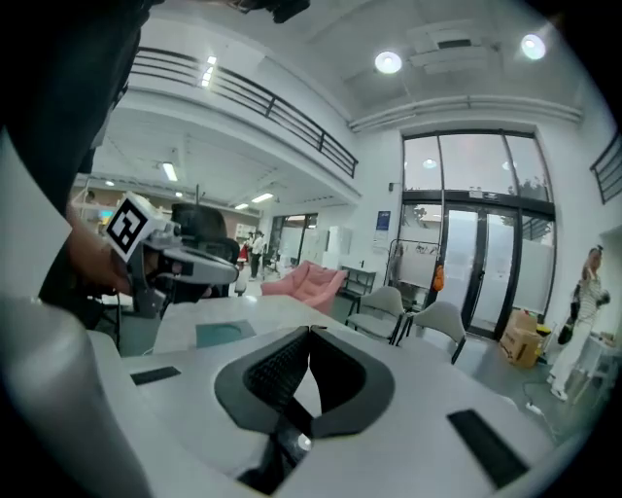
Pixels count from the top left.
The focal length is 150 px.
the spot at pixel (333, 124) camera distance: 9.9ft
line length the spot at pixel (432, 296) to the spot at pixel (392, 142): 12.4ft
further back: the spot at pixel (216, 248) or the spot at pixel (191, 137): The spot at pixel (191, 137)
